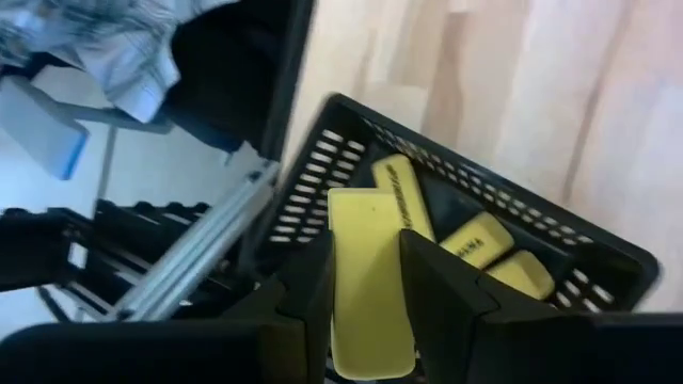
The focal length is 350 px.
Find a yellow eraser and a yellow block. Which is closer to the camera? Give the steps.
Yellow eraser: at (374, 345), depth ≈ 9.7 cm
Yellow block: at (480, 241), depth ≈ 18.9 cm
Comparison: 9.7 < 18.9
Answer: yellow eraser
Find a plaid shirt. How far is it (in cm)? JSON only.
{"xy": [108, 35], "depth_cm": 65.7}
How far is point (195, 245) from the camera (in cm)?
21.7
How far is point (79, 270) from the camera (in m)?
0.388
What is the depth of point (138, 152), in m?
1.422
